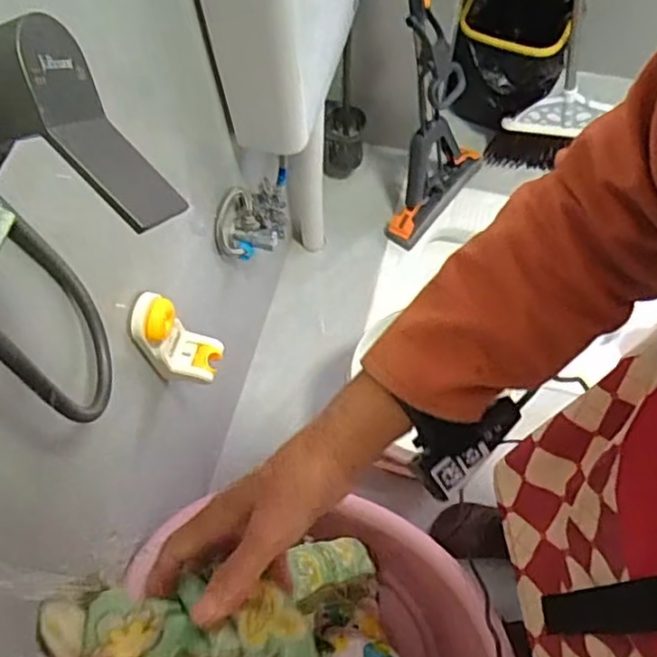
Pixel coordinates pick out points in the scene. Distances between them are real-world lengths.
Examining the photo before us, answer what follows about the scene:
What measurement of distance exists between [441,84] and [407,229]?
0.33m

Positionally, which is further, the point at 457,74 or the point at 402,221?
the point at 402,221

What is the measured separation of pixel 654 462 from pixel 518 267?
7.22 inches

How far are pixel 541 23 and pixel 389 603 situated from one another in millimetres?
1292

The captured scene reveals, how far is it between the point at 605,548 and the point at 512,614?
2.455 ft

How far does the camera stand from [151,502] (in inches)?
36.72

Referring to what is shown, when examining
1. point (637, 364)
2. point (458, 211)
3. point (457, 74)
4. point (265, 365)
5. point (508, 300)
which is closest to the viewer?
point (508, 300)

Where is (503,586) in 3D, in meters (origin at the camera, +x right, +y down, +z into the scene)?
(0.319, 0.470, 1.174)

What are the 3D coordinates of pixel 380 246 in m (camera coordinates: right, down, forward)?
(0.121, -0.190, 1.502)

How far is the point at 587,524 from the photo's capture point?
19.68 inches

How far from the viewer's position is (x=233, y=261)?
1.05 metres

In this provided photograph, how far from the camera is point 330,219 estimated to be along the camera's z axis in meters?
1.47

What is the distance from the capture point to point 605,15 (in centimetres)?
152.6

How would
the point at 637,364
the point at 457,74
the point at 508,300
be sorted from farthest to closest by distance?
the point at 457,74, the point at 637,364, the point at 508,300

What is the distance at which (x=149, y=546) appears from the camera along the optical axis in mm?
873

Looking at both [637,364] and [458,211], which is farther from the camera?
[458,211]

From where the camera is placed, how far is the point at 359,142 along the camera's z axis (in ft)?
4.81

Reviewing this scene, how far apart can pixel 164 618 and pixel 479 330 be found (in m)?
0.22

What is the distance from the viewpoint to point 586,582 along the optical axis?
1.689 ft

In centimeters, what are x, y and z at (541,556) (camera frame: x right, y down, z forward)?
(20.2, 21.5, 61.2)

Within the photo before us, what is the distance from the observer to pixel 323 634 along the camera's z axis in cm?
95.4

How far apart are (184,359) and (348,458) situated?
1.703ft

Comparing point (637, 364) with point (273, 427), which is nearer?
point (637, 364)
